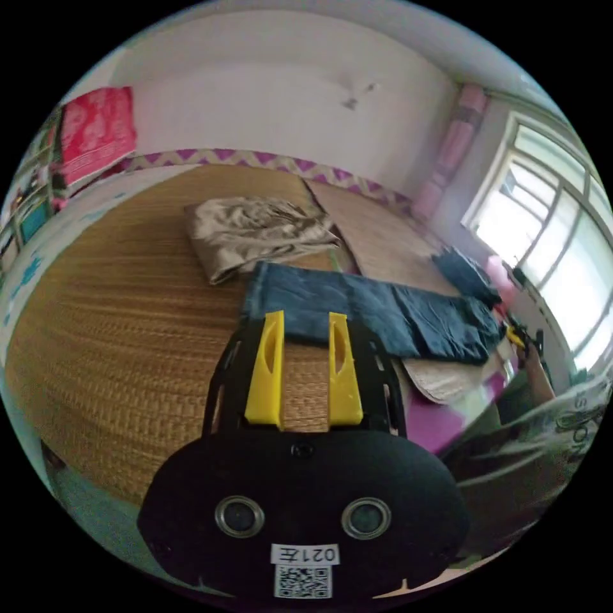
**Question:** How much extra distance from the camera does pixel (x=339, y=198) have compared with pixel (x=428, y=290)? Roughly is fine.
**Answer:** 22 inches

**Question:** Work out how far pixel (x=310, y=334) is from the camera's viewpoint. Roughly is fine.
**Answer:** 11 inches

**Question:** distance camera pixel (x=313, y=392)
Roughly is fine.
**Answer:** 9 inches

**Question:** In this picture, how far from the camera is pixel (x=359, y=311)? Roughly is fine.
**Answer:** 14 inches

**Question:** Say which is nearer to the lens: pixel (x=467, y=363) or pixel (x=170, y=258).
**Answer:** pixel (x=170, y=258)

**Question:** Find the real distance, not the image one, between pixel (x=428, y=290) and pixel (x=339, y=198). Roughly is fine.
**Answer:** 37 inches

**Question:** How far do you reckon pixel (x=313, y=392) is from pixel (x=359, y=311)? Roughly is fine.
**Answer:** 8 inches

